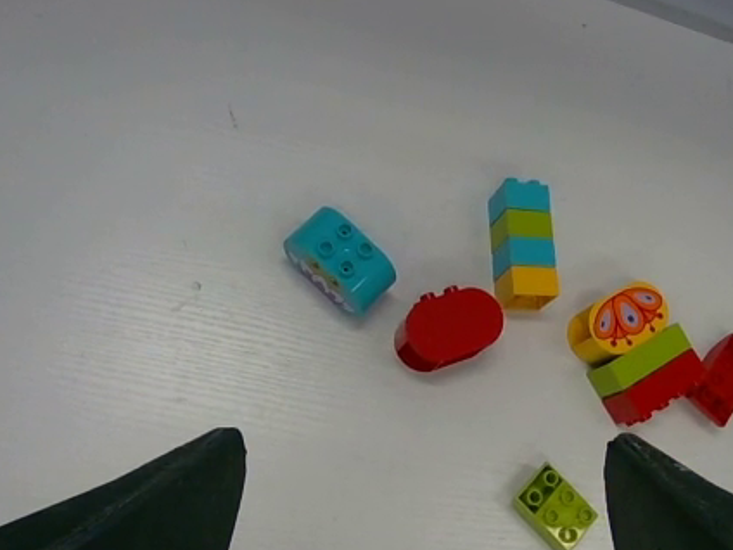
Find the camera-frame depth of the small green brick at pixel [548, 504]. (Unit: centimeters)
41 cm
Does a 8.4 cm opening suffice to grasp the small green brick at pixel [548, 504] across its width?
yes
